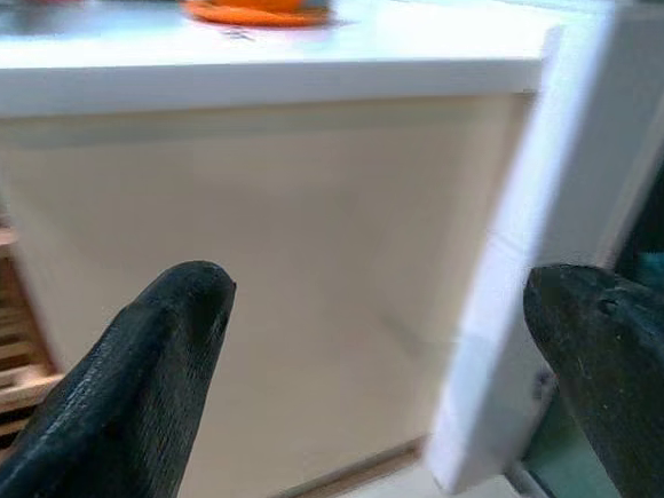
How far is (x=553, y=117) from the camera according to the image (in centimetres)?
48.3

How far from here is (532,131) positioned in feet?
1.657

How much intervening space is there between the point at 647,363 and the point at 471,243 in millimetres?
531

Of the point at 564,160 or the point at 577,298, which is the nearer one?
the point at 577,298

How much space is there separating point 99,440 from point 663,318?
0.080m

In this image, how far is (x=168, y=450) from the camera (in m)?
0.071

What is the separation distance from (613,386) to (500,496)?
0.944m

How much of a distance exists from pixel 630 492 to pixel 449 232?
0.498 m

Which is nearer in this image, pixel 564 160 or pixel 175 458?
pixel 175 458

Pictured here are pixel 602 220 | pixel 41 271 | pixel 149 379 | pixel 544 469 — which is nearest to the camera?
pixel 149 379

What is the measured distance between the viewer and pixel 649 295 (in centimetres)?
7.4

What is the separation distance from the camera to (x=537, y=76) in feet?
1.520

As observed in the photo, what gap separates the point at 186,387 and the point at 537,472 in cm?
93.9

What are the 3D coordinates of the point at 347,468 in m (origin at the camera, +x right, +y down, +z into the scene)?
(0.028, 0.381, 0.796)

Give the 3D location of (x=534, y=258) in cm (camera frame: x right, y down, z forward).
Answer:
(24.8, 1.1, 55.7)

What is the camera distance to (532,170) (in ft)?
1.704

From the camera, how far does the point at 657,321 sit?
0.221 ft

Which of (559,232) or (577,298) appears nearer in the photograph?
(577,298)

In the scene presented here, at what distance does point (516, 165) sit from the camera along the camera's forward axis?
530 mm

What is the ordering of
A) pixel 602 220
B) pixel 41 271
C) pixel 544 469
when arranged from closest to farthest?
pixel 41 271, pixel 602 220, pixel 544 469

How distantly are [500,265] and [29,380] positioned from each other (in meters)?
0.557

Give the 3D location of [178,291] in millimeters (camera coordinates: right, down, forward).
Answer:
(-27, 7, 81)

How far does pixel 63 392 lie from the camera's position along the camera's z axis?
61 millimetres
